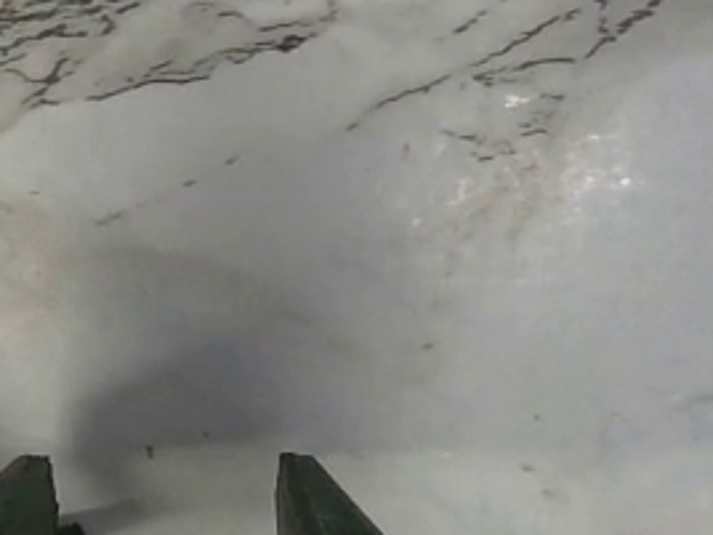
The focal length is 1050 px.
Relative to the camera, the surface at 46,86 sits at a depth of 134 mm.
The surface at 214,195 sits 142 mm from the camera.
Going straight from the surface at 530,161 to the surface at 304,208 covers 30 mm.
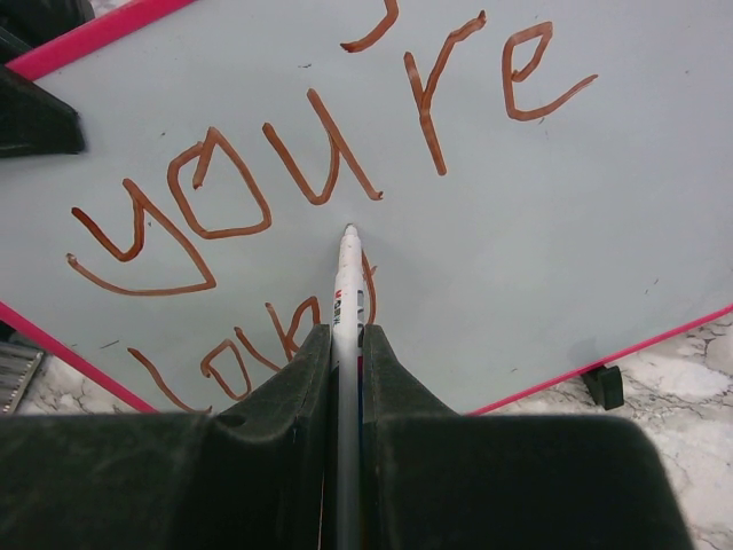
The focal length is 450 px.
Relative to the camera, the surface at 473,387 sits at a depth of 285 mm.
The surface at 406,251 sits 197 mm from the camera.
Going straight from the surface at 101,264 to the surface at 170,166 covers 49 mm.
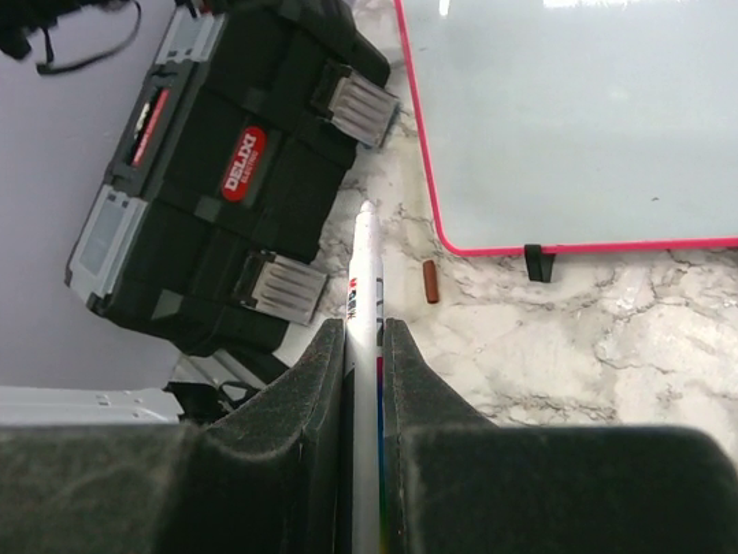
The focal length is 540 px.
Relative to the camera, the surface at 489,71 sits at a depth of 405 mm.
The surface at 336,212 sits 653 mm from the camera.
Going straight from the surface at 489,71 to the surface at 319,82 covers 225 mm.
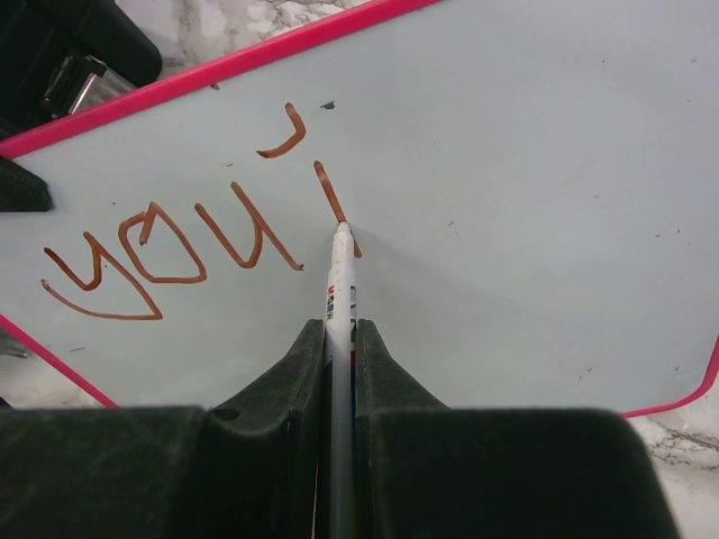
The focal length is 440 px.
Relative to the camera, the surface at 238,93 sits at a depth of 144 mm.
The surface at 312,51 sits 137 mm from the camera.
Going straight from the surface at 112,279 to the surface at 91,523 covers 184 mm.
